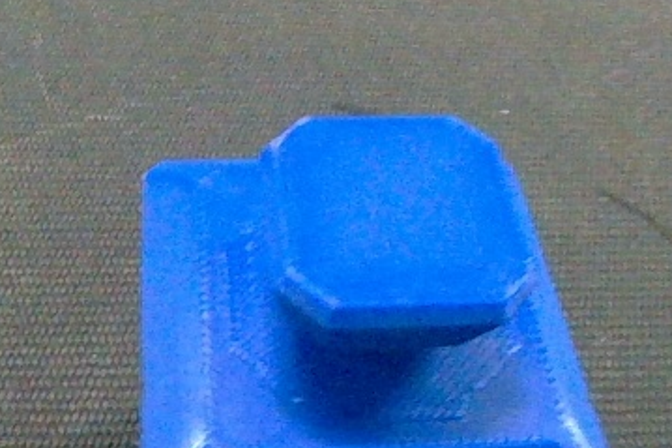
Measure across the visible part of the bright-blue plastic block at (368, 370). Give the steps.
Physical size ≈ 4.6 cm
Opposite edges: (142, 440), (563, 311)
Size in pixels = √((563 - 142)² + (440 - 311)²) = 440 px
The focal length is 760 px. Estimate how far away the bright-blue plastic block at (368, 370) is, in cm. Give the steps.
Distance from the camera = focal length × physical size / size in pixels = 760 × 4.6 / 440 = 7.9 cm
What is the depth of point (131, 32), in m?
0.22
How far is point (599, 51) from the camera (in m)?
0.23
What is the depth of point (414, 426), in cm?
7.3
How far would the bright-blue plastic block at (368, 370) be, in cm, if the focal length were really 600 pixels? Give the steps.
Distance from the camera = focal length × physical size / size in pixels = 600 × 4.6 / 440 = 6.3 cm
